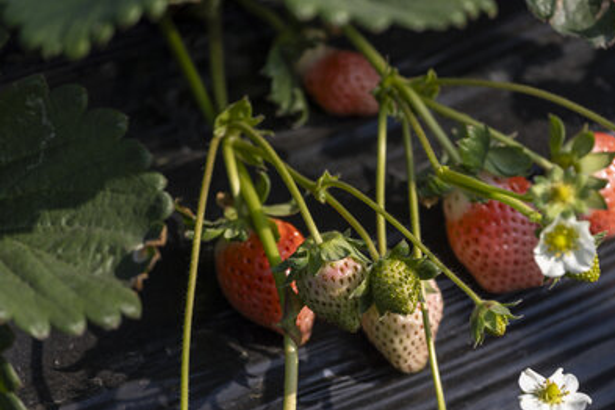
Is the thin stalk at 193,293 nearer the camera than the green leaf at 285,86, or is it the reverse? -> The thin stalk
Give me the depth of the red strawberry at 258,279. -> 43.4 cm
If I drew a straight line from the white-green strawberry at 406,332 to the spot at 504,269, how long would it be? -> 4.0 cm
What's the distance to the strawberry calyx at 396,282 from the camera position? -> 39.2 cm
The green leaf at 285,86 and the red strawberry at 258,279: distance? -> 8.0 cm
Work out how far the green stem at 614,125 is from the camera's viewpoint. -> 41.7 cm
Which has more distance from the camera: the spot at 600,86 or the white-green strawberry at 406,332? -> The spot at 600,86
